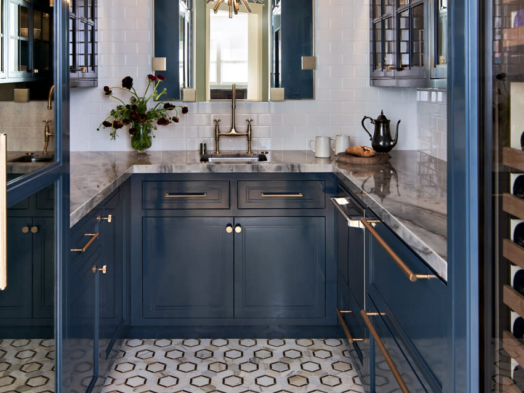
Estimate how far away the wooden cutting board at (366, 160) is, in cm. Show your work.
Edges: (336, 159), (388, 160)
Actual size ≈ 31.0 cm
Size in pixels = √((388 − 336)² + (160 − 159)²) = 52 px
Focal length ≈ 600 px
Depth = focal length × actual size ÷ size in pixels = 600 × 31.0 ÷ 52 = 357.7 cm
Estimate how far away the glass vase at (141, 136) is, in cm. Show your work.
Edges: (142, 123), (142, 151)
Actual size ≈ 18.2 cm
Size in pixels = 151 − 123 = 28 px
Depth = focal length × actual size ÷ size in pixels = 600 × 18.2 ÷ 28 = 390.0 cm
